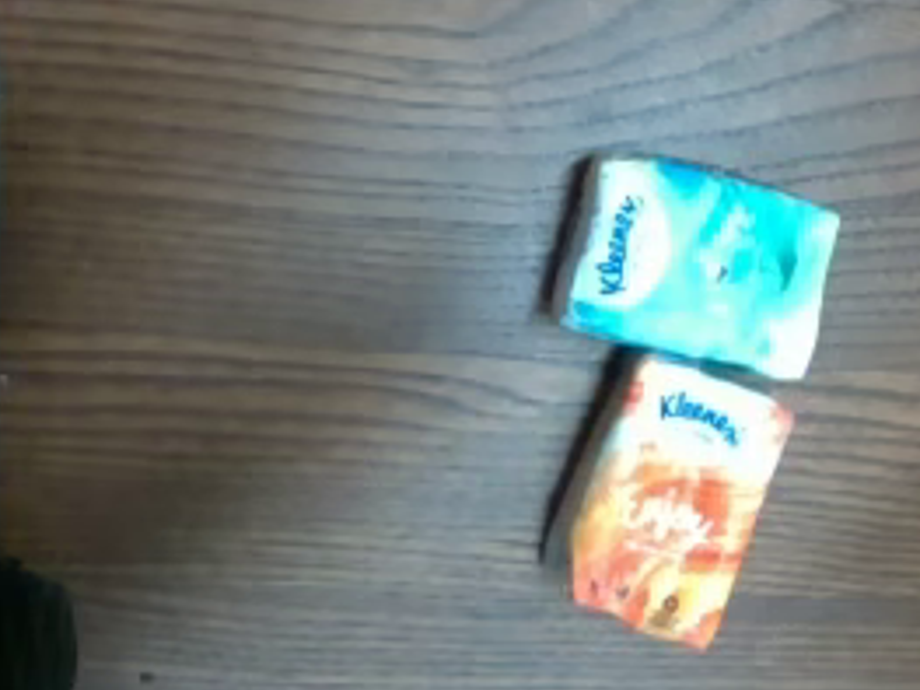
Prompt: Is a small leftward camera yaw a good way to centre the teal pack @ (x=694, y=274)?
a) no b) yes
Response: a) no

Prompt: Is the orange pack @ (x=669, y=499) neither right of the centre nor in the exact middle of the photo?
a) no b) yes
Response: a) no

